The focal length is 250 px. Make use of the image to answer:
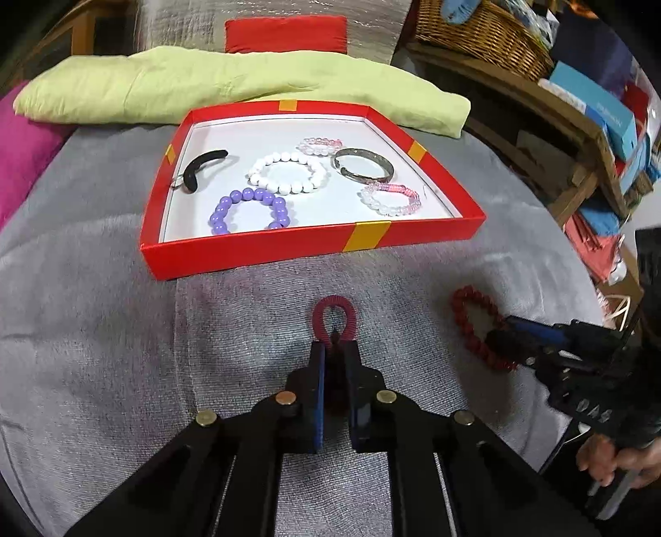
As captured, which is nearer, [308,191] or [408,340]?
[408,340]

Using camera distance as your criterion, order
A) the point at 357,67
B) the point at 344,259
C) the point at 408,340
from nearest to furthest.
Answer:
the point at 408,340, the point at 344,259, the point at 357,67

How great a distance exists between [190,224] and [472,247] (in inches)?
9.40

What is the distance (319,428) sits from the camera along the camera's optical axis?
0.231 ft

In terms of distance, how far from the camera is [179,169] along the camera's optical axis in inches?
7.62

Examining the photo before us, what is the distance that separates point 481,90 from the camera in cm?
66.1

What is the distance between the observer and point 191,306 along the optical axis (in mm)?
129

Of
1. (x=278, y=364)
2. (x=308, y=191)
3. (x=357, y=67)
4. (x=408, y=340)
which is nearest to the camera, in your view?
(x=278, y=364)

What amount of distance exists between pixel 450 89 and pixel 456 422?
1221 millimetres

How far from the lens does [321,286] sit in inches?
6.02

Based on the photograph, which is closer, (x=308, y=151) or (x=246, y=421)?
(x=246, y=421)

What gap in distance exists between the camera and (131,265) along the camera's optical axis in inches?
5.32

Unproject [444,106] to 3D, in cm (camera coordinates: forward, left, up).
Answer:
(37.4, -22.8, 35.2)

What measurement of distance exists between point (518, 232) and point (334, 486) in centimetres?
34.1

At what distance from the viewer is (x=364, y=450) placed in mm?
66

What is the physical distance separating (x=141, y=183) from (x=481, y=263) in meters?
0.333

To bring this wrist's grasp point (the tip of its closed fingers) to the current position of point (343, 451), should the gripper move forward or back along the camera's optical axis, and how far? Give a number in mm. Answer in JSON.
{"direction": "back", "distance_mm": 27}

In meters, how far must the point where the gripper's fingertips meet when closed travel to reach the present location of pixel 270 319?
0.036

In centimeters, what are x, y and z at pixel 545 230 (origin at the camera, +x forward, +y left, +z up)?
(30.6, -36.3, 8.9)

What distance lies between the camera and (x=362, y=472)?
3.88 inches

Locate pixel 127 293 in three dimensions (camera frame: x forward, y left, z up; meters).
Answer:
(0.123, 0.128, -0.006)

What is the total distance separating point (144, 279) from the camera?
0.132 m

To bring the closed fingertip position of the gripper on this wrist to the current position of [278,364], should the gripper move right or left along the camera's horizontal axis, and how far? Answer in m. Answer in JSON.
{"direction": "left", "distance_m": 0.026}

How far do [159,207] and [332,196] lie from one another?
0.449 feet

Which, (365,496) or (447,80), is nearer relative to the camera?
(365,496)

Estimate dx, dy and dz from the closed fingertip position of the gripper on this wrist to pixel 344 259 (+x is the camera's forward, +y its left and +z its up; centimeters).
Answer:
(3.8, -1.0, 5.1)

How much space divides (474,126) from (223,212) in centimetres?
99.8
